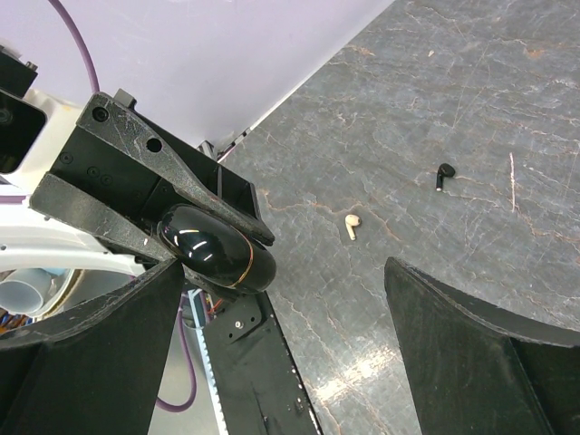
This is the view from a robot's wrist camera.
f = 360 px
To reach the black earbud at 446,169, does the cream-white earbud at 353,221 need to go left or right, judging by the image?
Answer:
Right
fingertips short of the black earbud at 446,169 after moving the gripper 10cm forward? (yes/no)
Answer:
Yes
